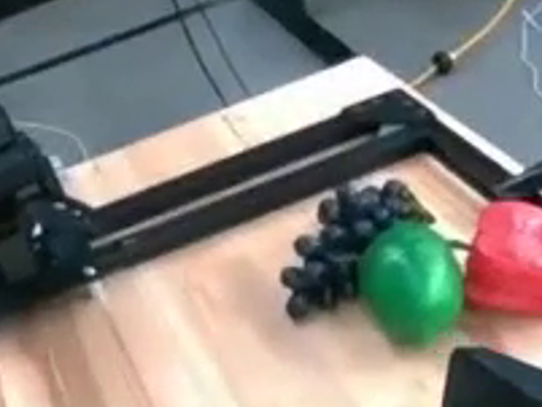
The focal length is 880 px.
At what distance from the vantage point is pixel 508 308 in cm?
64.1

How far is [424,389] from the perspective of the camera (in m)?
0.603

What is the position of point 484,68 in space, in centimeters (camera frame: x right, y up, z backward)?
(57.3, 37.6, -266.6)

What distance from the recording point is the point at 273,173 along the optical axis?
2.647 ft

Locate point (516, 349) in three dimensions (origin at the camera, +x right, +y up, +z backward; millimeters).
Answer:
(156, -97, -623)

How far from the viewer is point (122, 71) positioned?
9.725 ft

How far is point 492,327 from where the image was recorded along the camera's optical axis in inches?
25.20

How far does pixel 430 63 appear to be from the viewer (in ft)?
8.947

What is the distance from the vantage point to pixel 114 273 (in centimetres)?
73.9

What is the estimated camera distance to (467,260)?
2.119ft

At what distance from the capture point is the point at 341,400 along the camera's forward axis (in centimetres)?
60.2

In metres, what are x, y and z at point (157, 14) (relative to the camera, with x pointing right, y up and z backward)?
(-0.435, 0.713, -3.316)
